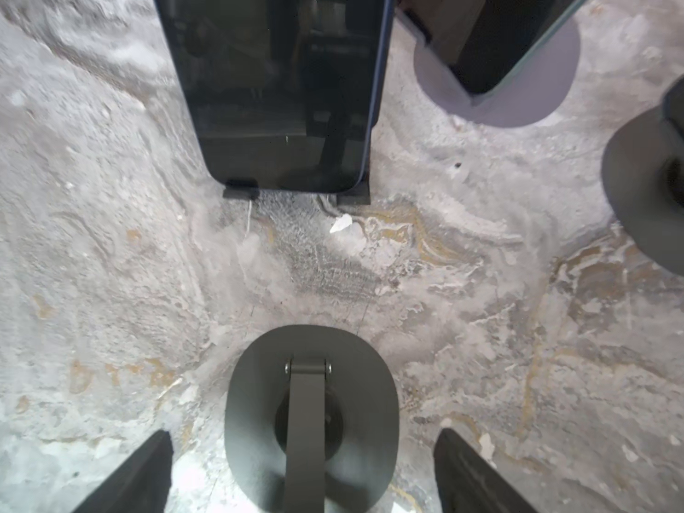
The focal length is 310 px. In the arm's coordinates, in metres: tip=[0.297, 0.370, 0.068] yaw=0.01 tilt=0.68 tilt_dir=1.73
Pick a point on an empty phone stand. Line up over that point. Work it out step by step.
Empty phone stand: at (312, 420)
Going straight down, the gripper lands at: (308, 418)
Gap right in the picture ≈ 0.002 m
Gap up in the picture ≈ -0.001 m
Picture right, in the arm's axes = (cos(yaw), sin(yaw)) = (cos(0.01), sin(0.01)) = (1.000, 0.010)
Picture up, in the arm's axes = (-sin(yaw), cos(yaw)) = (-0.010, 1.000)
Move = gap right × picture right + gap up × picture up = 0.002 × (1.000, 0.010) + (-0.001) × (-0.010, 1.000) = (0.002, -0.001) m
Target = tip + move = (0.297, 0.370) + (0.002, -0.001) = (0.299, 0.369) m
Distance to move = √(0.002² + (-0.001)²) = 0.002 m
Lined up already (within 0.02 m)? 0.002 < 0.02, so yes
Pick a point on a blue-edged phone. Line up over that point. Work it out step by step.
Blue-edged phone: at (283, 91)
Going straight down, the gripper lands at: (308, 418)
Gap right in the picture ≈ -0.004 m
Gap up in the picture ≈ 0.110 m
Picture right, in the arm's axes = (cos(yaw), sin(yaw)) = (cos(0.01), sin(0.01)) = (1.000, 0.010)
Picture up, in the arm's axes = (-sin(yaw), cos(yaw)) = (-0.010, 1.000)
Move = gap right × picture right + gap up × picture up = -0.004 × (1.000, 0.010) + 0.110 × (-0.010, 1.000) = (-0.005, 0.110) m
Target = tip + move = (0.297, 0.370) + (-0.005, 0.110) = (0.292, 0.480) m
Distance to move = √((-0.005)² + 0.110²) = 0.110 m
Lined up already (within 0.02 m)? 0.110 ≥ 0.02, so no
